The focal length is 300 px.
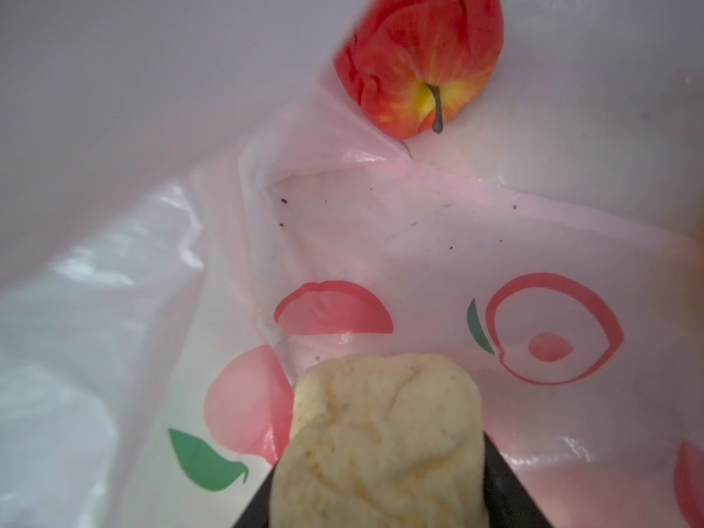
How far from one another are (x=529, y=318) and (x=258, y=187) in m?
0.159

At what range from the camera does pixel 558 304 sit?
118 millimetres

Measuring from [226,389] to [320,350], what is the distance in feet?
0.207

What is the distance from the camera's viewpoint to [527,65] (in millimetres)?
134

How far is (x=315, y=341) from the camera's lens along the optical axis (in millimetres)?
159

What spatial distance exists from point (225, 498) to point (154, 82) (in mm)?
253

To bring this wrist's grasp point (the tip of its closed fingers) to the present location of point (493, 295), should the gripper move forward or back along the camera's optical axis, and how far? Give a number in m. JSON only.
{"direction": "forward", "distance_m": 0.037}

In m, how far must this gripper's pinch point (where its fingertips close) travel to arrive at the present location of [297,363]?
0.079

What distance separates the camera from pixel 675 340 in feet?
0.333

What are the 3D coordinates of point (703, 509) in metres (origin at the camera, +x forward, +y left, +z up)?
(0.092, -0.131, -0.086)

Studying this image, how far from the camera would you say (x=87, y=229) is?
0.235 m

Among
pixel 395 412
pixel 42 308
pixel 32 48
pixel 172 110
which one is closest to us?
pixel 395 412

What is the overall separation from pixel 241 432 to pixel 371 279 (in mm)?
109

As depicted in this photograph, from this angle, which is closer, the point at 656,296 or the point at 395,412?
the point at 395,412

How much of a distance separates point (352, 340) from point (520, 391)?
8.0 centimetres

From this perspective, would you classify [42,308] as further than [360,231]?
Yes

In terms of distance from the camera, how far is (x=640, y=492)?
100mm

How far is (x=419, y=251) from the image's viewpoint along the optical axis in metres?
0.143

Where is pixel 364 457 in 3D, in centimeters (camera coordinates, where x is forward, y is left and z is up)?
(6.8, -0.3, -4.2)

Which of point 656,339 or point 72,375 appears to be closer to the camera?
point 656,339

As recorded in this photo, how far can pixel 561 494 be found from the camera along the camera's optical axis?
0.361 ft

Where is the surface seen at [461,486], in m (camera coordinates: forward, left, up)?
(0.066, -0.026, -0.049)

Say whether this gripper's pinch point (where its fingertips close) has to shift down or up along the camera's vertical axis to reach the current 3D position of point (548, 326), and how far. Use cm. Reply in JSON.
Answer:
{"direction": "up", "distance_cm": 2.9}

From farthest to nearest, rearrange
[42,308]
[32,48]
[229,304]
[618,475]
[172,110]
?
[32,48]
[42,308]
[172,110]
[229,304]
[618,475]

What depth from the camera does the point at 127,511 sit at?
0.195 m

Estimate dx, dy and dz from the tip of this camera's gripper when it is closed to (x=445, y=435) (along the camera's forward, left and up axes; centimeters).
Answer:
(-2.2, -1.3, 1.5)

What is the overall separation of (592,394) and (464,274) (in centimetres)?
6.9
